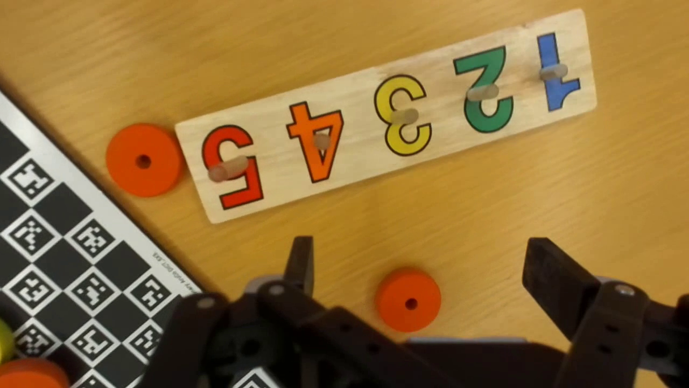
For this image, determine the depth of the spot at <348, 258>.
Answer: 0.224 m
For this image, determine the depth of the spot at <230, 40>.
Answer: 0.196 m
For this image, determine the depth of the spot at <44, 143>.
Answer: 0.190 m
